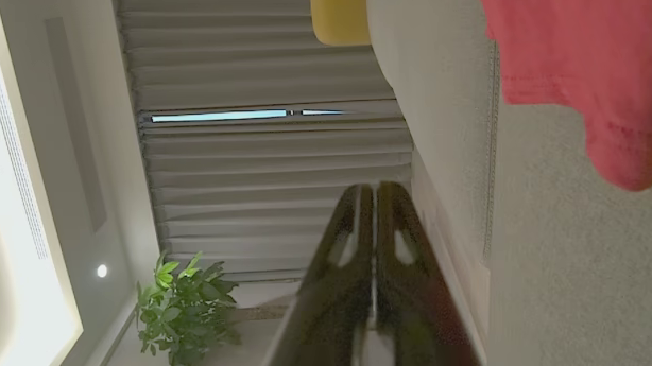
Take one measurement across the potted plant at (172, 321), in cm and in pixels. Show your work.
True size: about 69.3 cm
Endpoints: (141, 347), (226, 280)
Apparent size = sqrt((226 - 141)^2 + (347 - 280)^2) = 108 px
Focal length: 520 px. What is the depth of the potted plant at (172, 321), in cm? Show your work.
Distance from the camera = focal length * true size / apparent size = 520 * 69.3 / 108 = 333.7 cm
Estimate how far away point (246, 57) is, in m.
3.63
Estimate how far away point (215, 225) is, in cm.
408.4
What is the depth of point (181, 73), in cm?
366.8
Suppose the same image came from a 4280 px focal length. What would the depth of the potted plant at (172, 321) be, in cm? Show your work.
Distance from the camera = focal length * true size / apparent size = 4280 * 69.3 / 108 = 2746.3 cm
